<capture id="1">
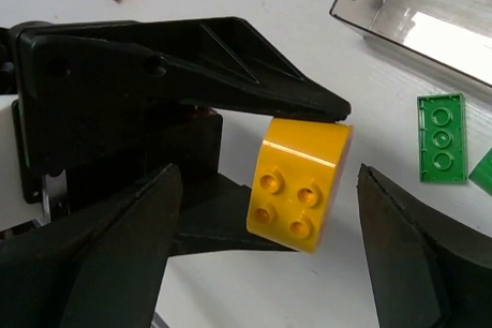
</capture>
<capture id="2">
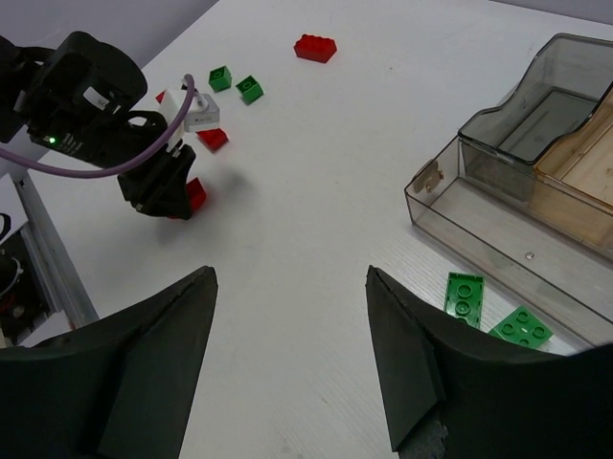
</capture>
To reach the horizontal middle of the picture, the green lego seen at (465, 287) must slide left.
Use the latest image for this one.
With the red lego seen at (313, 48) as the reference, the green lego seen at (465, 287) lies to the right in the picture.
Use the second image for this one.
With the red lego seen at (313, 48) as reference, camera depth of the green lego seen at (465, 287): closer.
